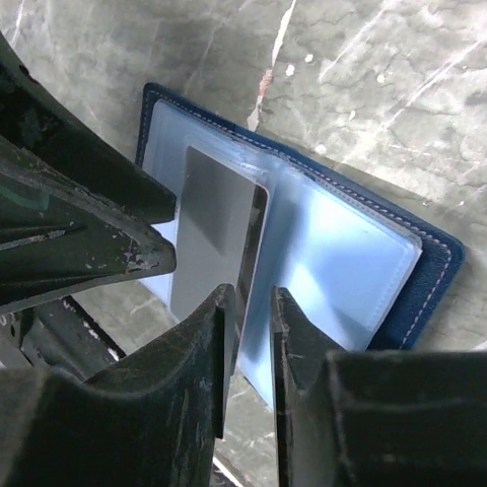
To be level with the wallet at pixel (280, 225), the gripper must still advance 36 mm.
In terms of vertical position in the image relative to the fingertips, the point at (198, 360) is further down.
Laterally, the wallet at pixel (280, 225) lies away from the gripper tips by 10 mm right.
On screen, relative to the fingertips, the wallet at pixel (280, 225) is higher.
